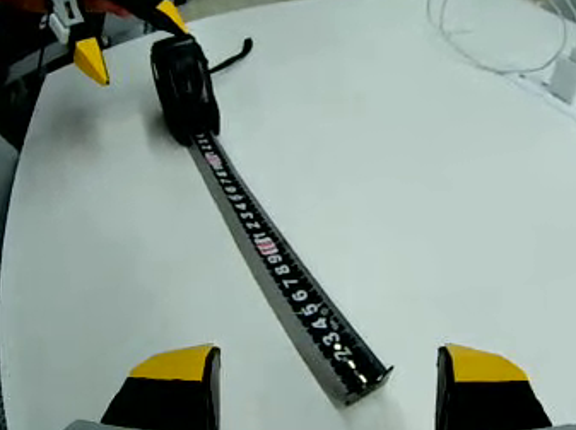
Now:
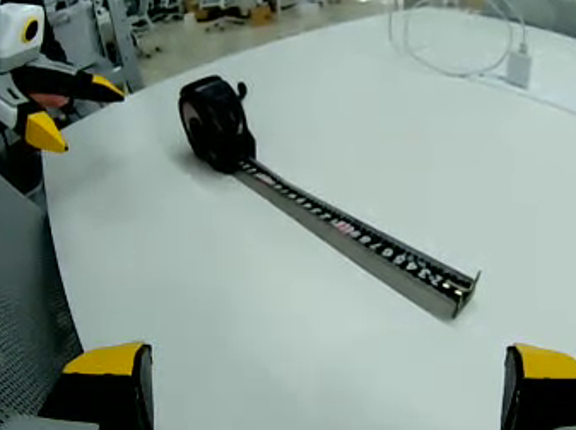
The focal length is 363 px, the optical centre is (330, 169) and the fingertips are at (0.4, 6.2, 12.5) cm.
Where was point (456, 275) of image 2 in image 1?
[368, 355]
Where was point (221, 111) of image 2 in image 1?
[180, 77]
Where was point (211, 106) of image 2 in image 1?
[170, 70]
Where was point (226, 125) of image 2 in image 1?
[183, 93]
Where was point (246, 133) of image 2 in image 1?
[212, 103]
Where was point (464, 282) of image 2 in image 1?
[374, 367]
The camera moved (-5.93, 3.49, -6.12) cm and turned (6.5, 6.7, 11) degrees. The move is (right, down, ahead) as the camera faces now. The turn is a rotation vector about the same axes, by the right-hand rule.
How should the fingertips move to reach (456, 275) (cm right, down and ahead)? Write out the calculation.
Same point in image 1: (368, 355)
Lens distortion: large, but it has little effect on this depth
With the camera's turn undone = (368, 355) rotated by (-6.5, -6.7, -11) degrees = (367, 400)
Shift in y = 400 − 275 = 125 px
Pixels from centre = 400 − 169 = 231 px
Depth = (focal length × move down − pixels from centre × move ahead) / shift = (363 × 3.49 − 231 × (-6.12)) / 125 = (1266.87 − (-1413.72)) / 125 = 2680.59 / 125 = 21.4 cm
Right of the camera ≈ 8.0 cm
Down from the camera ≈ 6.8 cm
Offset = (right, down, depth) − fingertips = (8.0, 6.8, 21.4) − (0.4, 6.2, 12.5) = (7.6, 0.6, 8.9) cm
Is that point where the fingertips would close? no
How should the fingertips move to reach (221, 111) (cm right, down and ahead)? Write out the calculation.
Same point in image 1: (180, 77)
Lens distortion: too large to triangulate
Depth ≈ 32.2 cm
Right of the camera ≈ -10.1 cm
Down from the camera ≈ -5.4 cm
Offset = (right, down, depth) − fingertips = (-10.1, -5.4, 32.2) − (0.4, 6.2, 12.5) = (-10.5, -11.6, 19.7) cm
Is that point where the fingertips would close? no
